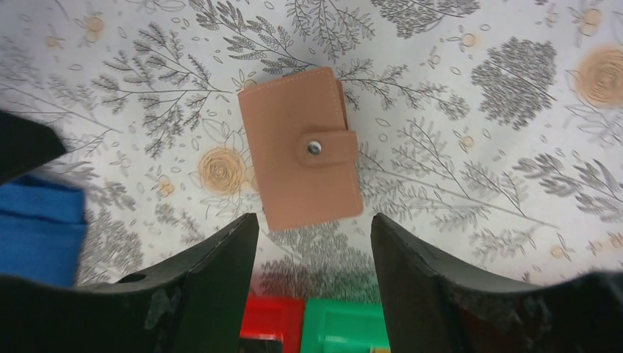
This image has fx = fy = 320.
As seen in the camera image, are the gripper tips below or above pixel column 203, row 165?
below
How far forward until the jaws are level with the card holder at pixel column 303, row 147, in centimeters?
about 7.4 cm
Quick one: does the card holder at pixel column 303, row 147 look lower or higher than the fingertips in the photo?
higher
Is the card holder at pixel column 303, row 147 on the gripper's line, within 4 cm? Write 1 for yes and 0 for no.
1
